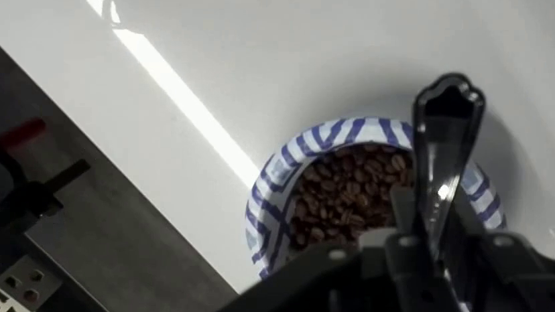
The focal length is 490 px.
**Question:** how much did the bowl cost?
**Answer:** i can't tell its price from the photo.

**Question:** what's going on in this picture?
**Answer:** a gripper is holding a shiny utensil over a blue and white bowl of brown beans on a glossy white surface.

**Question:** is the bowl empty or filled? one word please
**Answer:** filled

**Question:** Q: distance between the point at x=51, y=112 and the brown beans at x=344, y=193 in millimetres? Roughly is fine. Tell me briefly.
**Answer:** 1275 mm or so.

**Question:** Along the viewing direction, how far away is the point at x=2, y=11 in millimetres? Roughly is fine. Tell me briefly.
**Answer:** The depth is 315 mm.

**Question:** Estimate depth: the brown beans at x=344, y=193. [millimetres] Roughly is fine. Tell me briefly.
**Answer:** Around 288 mm.

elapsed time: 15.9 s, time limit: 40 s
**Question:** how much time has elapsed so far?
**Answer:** 15.9 seconds have elapsed.

